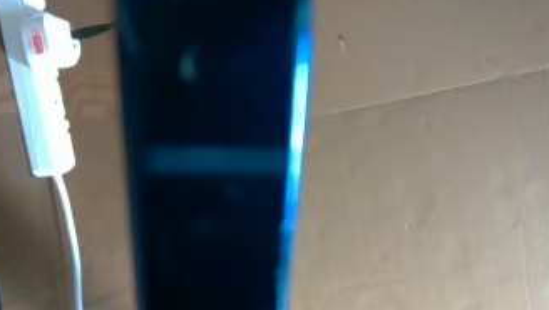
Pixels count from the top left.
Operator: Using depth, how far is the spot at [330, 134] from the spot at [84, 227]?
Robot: 44.9 centimeters
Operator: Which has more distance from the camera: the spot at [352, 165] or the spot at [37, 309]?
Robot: the spot at [352, 165]
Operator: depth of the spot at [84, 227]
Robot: 61.3 centimeters
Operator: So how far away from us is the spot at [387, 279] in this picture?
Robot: 93.2 centimeters
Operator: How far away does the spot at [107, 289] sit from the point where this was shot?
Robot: 64.7 centimeters
